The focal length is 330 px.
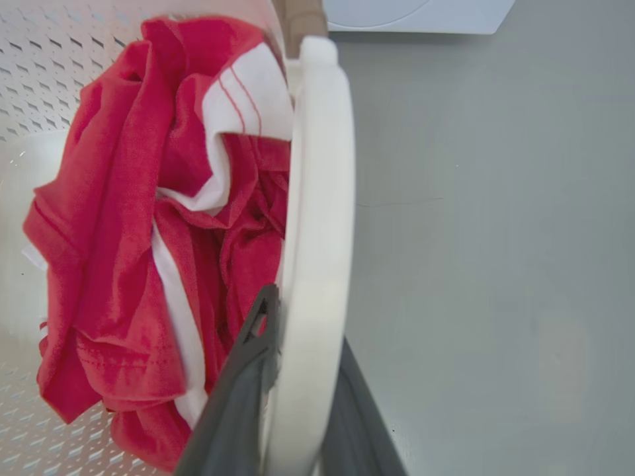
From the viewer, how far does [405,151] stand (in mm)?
219

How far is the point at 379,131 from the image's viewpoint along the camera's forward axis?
22.1cm

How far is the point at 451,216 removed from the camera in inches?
8.48

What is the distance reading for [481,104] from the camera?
217mm

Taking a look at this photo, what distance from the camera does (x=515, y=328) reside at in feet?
0.687

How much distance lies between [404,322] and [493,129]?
0.135 meters

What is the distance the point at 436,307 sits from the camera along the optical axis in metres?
0.213

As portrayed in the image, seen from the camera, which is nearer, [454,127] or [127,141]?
[127,141]

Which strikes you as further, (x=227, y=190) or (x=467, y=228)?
(x=467, y=228)

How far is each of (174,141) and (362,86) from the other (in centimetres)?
15.3

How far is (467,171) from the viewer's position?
0.216 m

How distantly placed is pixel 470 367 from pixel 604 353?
8.0 cm

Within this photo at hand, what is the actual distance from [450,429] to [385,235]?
12.8 cm

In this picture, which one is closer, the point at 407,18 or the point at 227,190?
the point at 227,190

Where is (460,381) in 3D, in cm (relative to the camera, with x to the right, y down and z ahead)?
(8.9, 9.0, 21.1)

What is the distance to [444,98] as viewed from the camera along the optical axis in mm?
219

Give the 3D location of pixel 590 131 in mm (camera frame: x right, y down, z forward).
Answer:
(169, -66, 212)

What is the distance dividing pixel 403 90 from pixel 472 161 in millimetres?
65

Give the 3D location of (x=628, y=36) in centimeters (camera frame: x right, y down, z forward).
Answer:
(20.1, -13.1, 21.5)

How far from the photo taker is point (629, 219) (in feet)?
0.682

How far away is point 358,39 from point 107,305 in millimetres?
223
